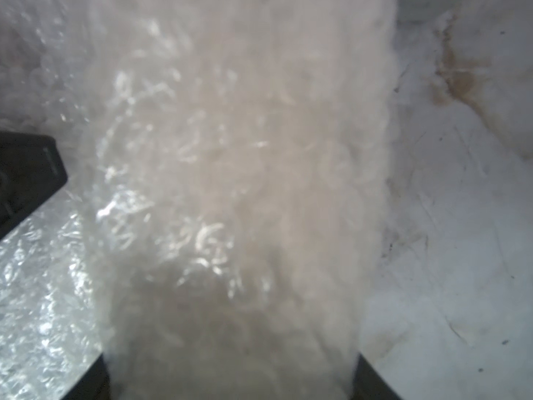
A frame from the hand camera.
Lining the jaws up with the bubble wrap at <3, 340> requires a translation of 102 mm to the left and 20 mm down.
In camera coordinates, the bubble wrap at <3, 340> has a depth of 109 mm.
